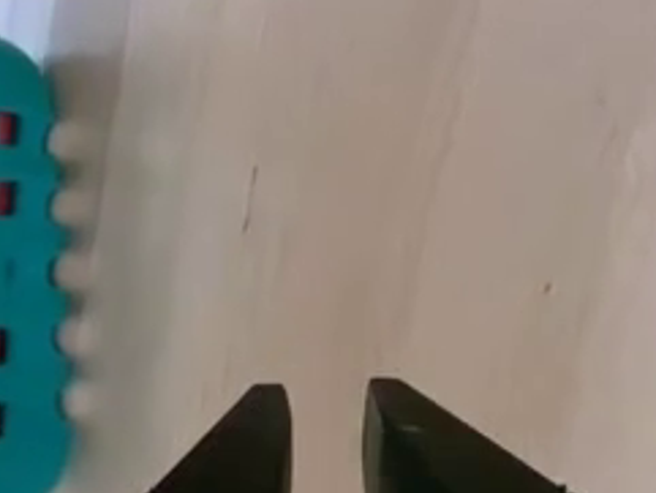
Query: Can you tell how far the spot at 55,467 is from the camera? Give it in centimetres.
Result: 33.2 cm
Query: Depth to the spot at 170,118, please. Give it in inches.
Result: 12.2 in
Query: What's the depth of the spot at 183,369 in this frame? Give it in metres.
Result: 0.307 m
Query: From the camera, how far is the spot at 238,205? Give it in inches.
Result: 11.5 in
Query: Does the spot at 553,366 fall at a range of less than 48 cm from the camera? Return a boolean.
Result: true
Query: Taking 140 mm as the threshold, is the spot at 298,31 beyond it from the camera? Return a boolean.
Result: true
